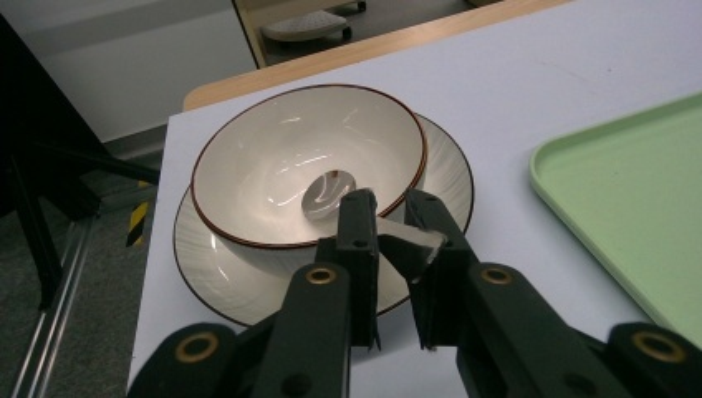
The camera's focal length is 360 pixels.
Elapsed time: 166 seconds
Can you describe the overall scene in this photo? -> A black gripper is holding a spoon whose end rests in a cream bowl with a brown rim, and the bowl sits on a matching plate. They are on a white tabletop, with a light green tray to the right. Part of the floor and some wooden furniture can be seen in the background.
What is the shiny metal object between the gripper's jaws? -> A spoon
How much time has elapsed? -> 166 seconds
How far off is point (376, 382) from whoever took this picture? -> About 168 millimeters
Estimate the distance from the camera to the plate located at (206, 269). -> About 196 millimeters
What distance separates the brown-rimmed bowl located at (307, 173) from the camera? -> About 218 millimeters
